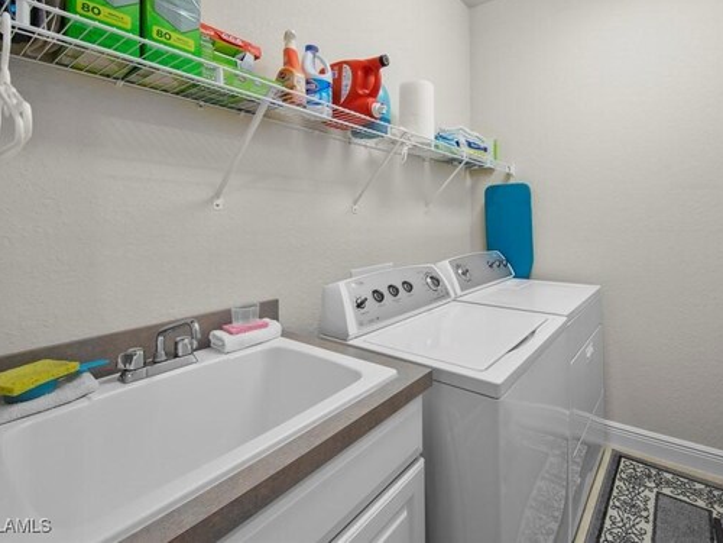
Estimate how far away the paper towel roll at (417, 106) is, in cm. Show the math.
Endpoints: (418, 79), (418, 137)
Real size ≈ 27.2 cm
Size in pixels = 137 - 79 = 58 px
Focal length ≈ 360 px
Depth = focal length × real size / size in pixels = 360 × 27.2 / 58 = 168.8 cm
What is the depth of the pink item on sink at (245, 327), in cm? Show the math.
Endpoints: (221, 329), (268, 322)
Real size ≈ 15.3 cm
Size in pixels = √((268 - 221)² + (329 - 322)²) = 48 px
Depth = focal length × real size / size in pixels = 360 × 15.3 / 48 = 114.8 cm
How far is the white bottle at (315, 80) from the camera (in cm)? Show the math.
Endpoints: (315, 45), (321, 114)
Real size ≈ 24.4 cm
Size in pixels = √((321 - 315)² + (114 - 45)²) = 69 px
Depth = focal length × real size / size in pixels = 360 × 24.4 / 69 = 127.3 cm
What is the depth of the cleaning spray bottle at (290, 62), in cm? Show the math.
Endpoints: (289, 29), (291, 104)
Real size ≈ 24.3 cm
Size in pixels = √((291 - 289)² + (104 - 29)²) = 75 px
Depth = focal length × real size / size in pixels = 360 × 24.3 / 75 = 116.6 cm
